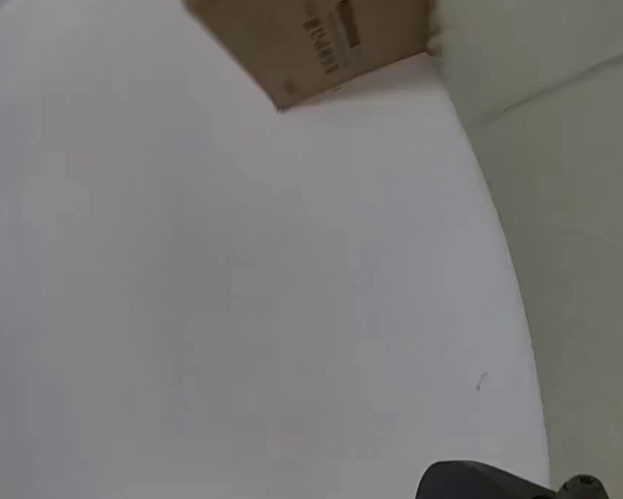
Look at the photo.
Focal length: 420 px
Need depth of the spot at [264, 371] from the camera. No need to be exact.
approx. 32 cm
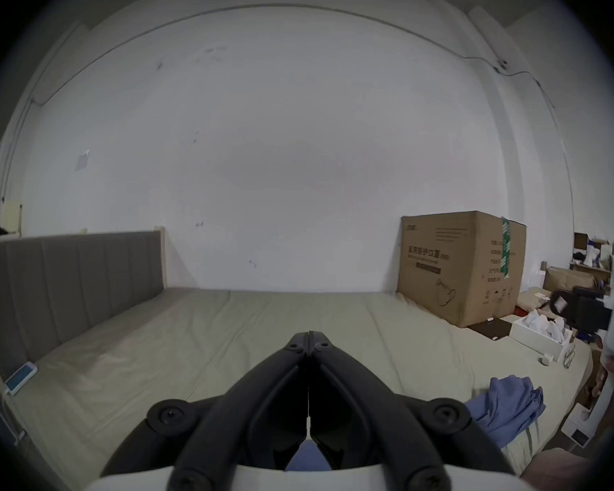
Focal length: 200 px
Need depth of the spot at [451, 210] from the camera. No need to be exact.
approx. 124 cm
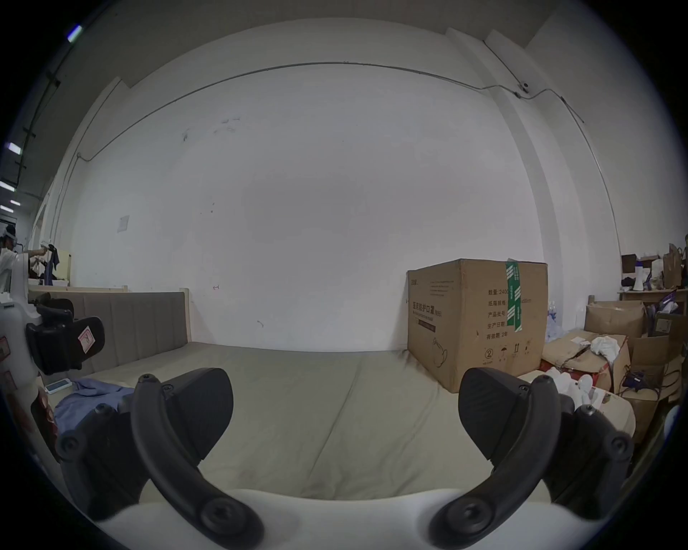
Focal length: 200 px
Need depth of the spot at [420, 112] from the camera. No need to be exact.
approx. 132 cm
